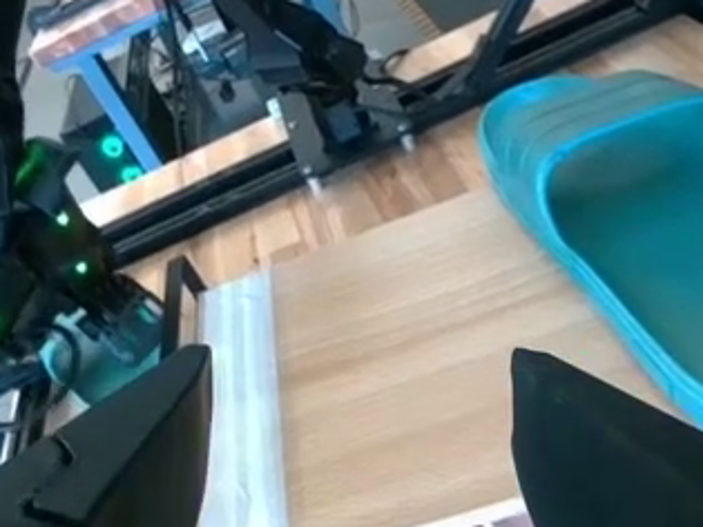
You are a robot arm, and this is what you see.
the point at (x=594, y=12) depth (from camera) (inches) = 31
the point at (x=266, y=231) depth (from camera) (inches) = 29
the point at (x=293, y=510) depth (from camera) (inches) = 13
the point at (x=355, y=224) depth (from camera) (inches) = 28
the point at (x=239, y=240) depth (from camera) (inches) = 29
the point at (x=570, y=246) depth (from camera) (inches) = 13
